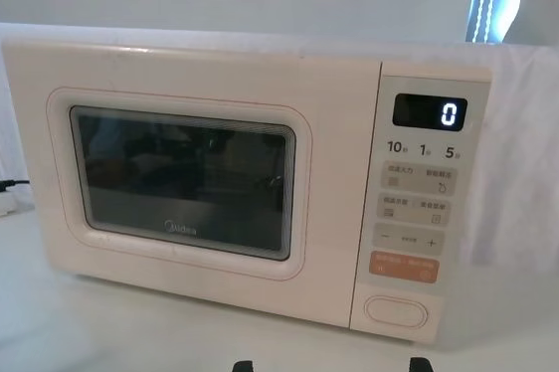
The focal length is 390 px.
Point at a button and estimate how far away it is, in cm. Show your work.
Location: (398, 311)
Edge pixels: (366, 307), (427, 316)
Span in pixels = √((427 - 366)² + (316 - 307)²) = 62 px
Physical span ≈ 5.6 cm
Distance = focal length × physical span / span in pixels = 390 × 5.6 / 62 = 35.2 cm
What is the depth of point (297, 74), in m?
0.306
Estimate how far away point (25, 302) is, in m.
0.399
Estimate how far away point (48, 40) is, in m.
0.342
